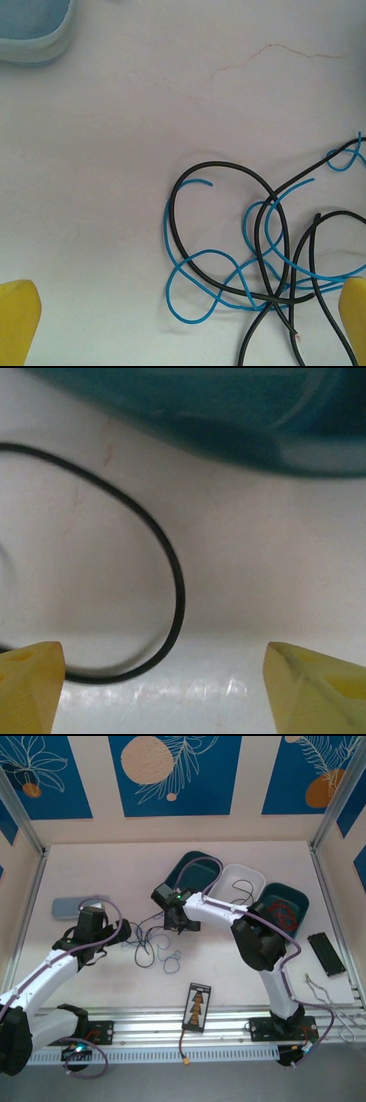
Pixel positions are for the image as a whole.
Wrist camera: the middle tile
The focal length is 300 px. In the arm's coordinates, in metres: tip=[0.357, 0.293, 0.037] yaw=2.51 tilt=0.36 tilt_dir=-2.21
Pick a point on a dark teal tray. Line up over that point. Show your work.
Dark teal tray: at (261, 414)
Going straight down, the gripper lands at: (164, 635)
Error right in the picture ≈ 0.032 m
Error up in the picture ≈ 0.079 m
Picture right, in the arm's axes = (cos(yaw), sin(yaw)) = (cos(2.51), sin(2.51)) = (-0.807, 0.590)
Picture up, in the arm's axes = (-sin(yaw), cos(yaw)) = (-0.590, -0.807)
Move = error right × picture right + error up × picture up = 0.032 × (-0.807, 0.590) + 0.079 × (-0.590, -0.807) = (-0.072, -0.045) m
New position = tip + move = (0.357, 0.293) + (-0.072, -0.045) = (0.285, 0.248) m
Length of the move = √((-0.072)² + (-0.045)²) = 0.085 m
Lined up before the move (within 0.02 m)? 0.085 ≥ 0.02, so no
